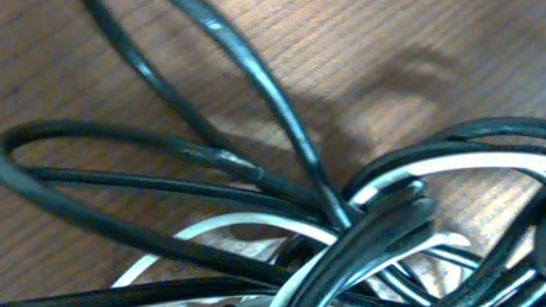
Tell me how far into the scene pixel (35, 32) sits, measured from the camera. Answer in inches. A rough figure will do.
Maybe 5 inches.
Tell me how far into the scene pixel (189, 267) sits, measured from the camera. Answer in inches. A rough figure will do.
Maybe 5 inches.
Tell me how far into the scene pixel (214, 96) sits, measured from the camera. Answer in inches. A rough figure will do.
Maybe 5 inches.
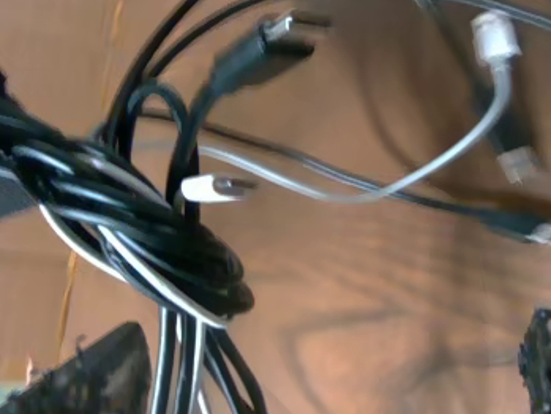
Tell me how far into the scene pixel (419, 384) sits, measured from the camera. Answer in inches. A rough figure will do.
Maybe 9 inches.
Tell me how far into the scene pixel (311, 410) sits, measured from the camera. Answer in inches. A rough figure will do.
Maybe 11 inches.
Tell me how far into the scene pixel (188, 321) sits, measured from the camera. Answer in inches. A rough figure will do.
Maybe 6 inches.
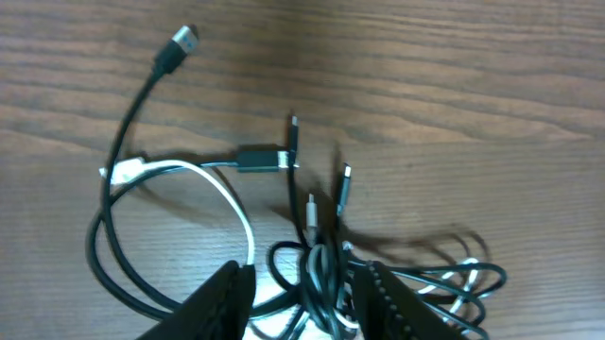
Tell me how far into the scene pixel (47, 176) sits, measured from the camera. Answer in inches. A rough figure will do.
Maybe 7 inches.
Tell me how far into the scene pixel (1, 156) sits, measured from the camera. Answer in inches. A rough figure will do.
Maybe 7 inches.
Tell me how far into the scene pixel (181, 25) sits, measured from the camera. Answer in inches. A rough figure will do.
Maybe 8 inches.
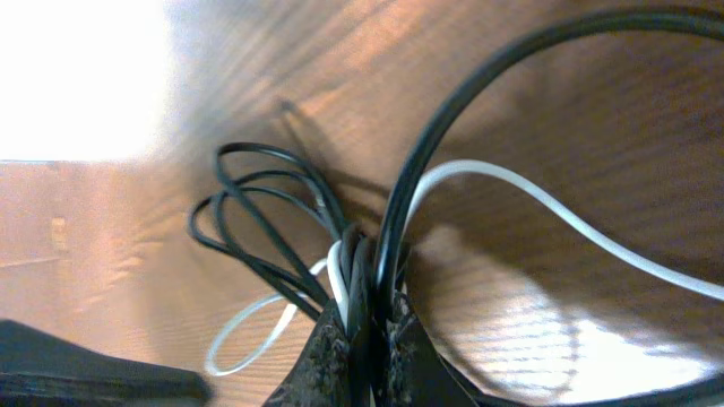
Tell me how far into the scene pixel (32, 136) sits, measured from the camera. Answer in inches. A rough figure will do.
Maybe 28 inches.
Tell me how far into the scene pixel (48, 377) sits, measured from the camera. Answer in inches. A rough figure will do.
Maybe 4 inches.
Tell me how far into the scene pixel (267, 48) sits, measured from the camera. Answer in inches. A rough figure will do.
Maybe 8 inches.
